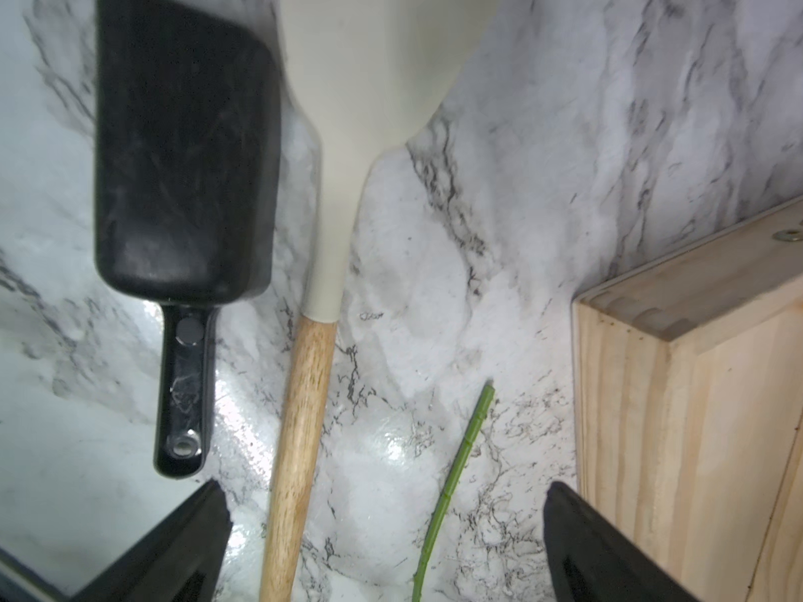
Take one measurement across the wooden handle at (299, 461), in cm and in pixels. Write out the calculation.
Real size ≈ 1.7 cm
Edges: (276, 458), (315, 464)
Size in pixels = √((315 - 276)² + (464 - 458)²) = 39 px
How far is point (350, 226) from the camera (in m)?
0.128
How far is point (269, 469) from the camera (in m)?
0.159
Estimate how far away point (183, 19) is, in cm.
7.8
